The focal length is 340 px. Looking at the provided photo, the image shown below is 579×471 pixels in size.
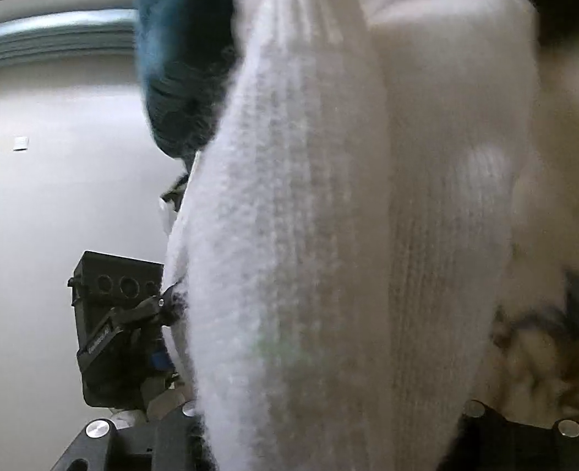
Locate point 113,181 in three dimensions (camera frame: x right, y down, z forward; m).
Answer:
(-1.104, -0.341, 1.872)

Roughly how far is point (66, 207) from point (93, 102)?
758 millimetres

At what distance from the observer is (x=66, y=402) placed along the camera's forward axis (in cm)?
142.8

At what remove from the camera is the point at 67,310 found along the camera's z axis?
1581mm

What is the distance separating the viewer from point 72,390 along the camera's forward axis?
1469mm

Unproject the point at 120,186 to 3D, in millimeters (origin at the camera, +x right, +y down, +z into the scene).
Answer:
(-1056, -310, 1888)

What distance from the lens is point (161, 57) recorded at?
0.504 metres

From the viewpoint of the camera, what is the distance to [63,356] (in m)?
1.501

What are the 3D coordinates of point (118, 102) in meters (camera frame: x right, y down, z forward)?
(-1.205, -0.920, 1.984)

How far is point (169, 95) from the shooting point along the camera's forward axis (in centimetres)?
63.2

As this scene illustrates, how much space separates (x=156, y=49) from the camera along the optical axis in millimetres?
502

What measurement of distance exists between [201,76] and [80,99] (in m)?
1.943

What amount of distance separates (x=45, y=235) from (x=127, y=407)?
1824 mm

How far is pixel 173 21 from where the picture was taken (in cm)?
46.2

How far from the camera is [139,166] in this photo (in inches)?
77.67
